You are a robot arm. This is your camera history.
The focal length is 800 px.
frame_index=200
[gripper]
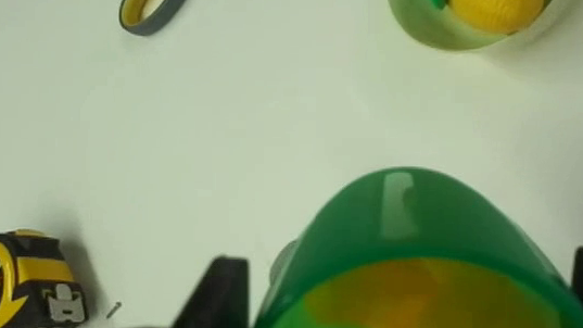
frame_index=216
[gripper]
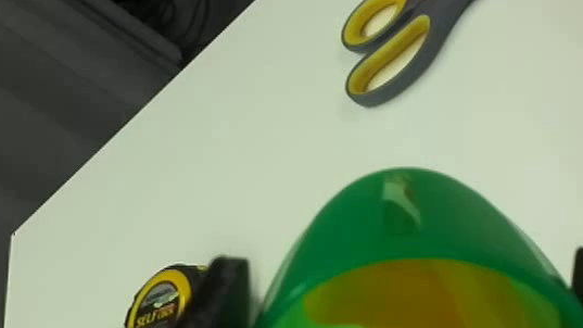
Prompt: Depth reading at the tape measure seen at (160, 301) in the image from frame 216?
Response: 18.5 inches.

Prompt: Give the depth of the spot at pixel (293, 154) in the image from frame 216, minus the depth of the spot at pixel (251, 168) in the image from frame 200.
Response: 4.7 inches.

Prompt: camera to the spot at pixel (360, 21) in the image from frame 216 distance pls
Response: 21.1 inches.

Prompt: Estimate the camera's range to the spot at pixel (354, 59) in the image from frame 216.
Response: 21.2 inches.

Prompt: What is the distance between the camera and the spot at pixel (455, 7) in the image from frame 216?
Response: 18.8 inches.

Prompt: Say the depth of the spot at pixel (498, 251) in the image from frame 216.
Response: 5.5 inches.

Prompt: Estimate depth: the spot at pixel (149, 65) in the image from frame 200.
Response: 19.2 inches.

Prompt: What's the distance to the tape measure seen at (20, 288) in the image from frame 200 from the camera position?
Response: 17.5 inches.

